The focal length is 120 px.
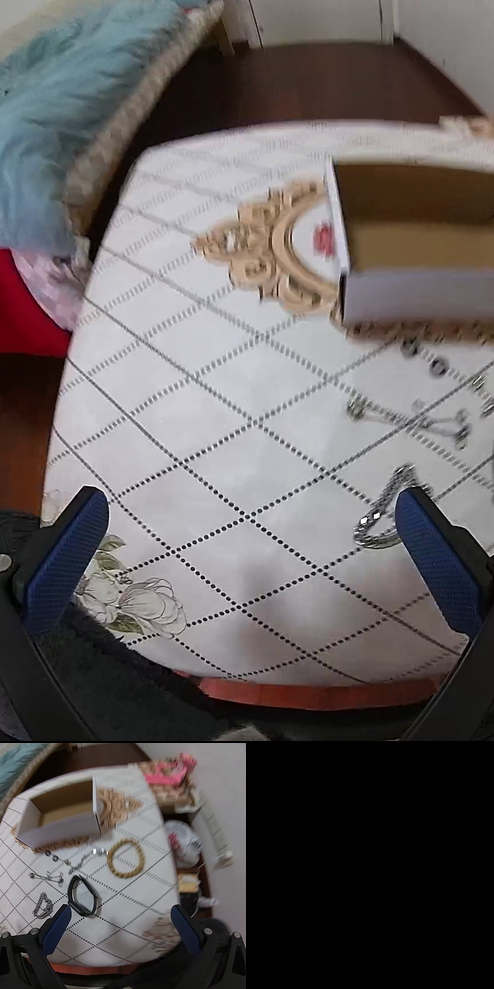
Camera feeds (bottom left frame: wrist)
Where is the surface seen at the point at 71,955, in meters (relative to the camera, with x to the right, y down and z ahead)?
(-0.104, 0.181, 0.177)

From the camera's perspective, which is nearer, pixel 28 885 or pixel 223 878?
pixel 28 885

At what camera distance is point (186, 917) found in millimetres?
81

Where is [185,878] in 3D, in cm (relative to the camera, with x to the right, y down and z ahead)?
(33.4, 6.3, 57.4)

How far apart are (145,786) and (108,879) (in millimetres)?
285

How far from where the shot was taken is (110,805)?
27.0 centimetres

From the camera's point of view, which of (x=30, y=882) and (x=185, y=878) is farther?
(x=185, y=878)

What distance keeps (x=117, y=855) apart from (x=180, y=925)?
175 mm

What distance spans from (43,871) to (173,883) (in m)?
0.27

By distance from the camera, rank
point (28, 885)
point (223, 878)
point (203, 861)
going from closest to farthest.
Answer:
1. point (28, 885)
2. point (223, 878)
3. point (203, 861)

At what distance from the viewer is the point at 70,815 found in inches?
10.18

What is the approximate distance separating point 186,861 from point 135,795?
1.597ft

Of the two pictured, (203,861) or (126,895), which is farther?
(203,861)

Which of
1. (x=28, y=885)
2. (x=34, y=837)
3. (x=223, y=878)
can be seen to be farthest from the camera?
(x=223, y=878)

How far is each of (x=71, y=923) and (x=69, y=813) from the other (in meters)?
0.25

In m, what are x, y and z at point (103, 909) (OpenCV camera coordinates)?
(-0.036, 0.078, 0.207)

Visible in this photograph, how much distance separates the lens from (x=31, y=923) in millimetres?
189

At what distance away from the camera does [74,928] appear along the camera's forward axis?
19.5 centimetres

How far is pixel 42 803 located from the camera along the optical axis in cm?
23.0

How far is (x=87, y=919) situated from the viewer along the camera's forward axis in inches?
7.91

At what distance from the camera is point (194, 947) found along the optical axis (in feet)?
0.19

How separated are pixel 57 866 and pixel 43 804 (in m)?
0.18

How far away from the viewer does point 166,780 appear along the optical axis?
59.6cm
